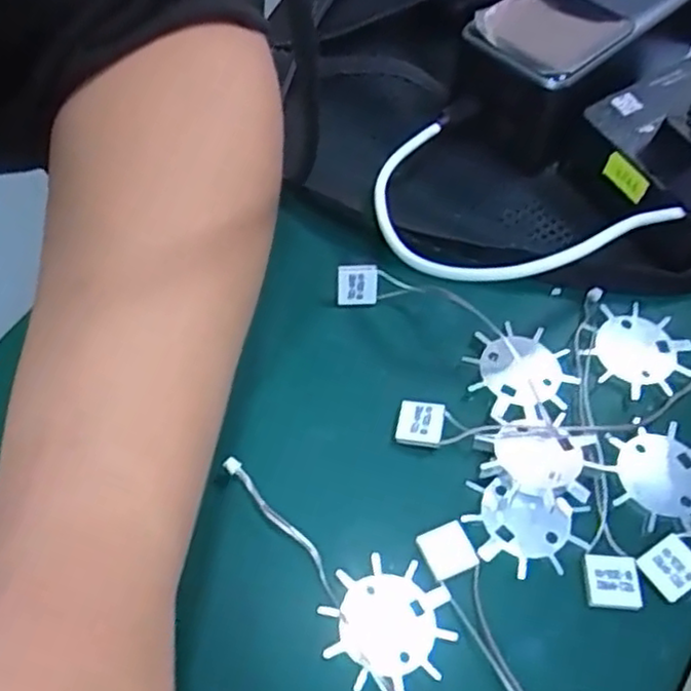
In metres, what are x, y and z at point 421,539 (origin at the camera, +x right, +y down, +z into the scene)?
(0.025, 0.064, 0.242)

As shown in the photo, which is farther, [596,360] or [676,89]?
[676,89]

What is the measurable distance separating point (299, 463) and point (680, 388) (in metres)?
0.14

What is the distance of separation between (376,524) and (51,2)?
0.638ft

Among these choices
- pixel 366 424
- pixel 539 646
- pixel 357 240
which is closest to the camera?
pixel 539 646

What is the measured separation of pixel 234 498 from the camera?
9.66 inches

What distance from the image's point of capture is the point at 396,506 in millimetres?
249

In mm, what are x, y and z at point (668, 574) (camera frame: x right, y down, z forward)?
(102, 72, 239)

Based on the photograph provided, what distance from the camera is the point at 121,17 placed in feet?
0.74

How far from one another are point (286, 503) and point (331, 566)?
0.087 ft

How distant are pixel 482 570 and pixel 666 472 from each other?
0.08 m

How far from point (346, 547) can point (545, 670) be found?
69 millimetres

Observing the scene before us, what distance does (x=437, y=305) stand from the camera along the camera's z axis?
0.29m

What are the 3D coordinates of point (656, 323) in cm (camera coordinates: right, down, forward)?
(11.9, -0.8, 28.9)

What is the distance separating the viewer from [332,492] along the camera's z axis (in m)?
0.25

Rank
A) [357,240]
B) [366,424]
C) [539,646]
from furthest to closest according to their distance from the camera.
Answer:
1. [357,240]
2. [366,424]
3. [539,646]

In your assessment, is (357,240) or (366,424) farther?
(357,240)

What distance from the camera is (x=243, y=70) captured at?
0.804ft

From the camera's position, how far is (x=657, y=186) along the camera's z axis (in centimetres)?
29.5

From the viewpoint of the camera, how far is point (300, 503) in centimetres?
24.9

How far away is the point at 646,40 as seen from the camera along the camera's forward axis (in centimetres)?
33.1

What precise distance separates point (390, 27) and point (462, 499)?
0.24 m

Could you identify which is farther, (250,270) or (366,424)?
(366,424)
